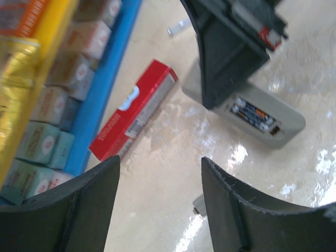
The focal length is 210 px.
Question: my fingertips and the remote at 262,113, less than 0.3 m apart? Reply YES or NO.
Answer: YES

